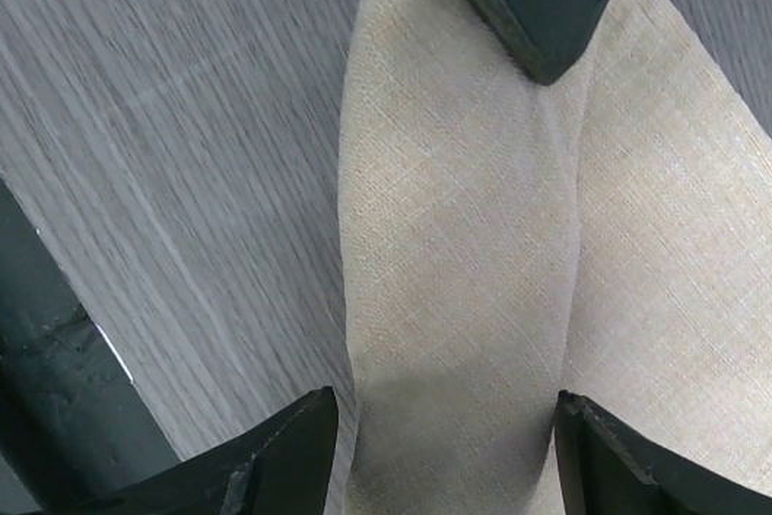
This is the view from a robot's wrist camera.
- fingertips to the beige napkin @ [603, 234]: 6.7 cm.
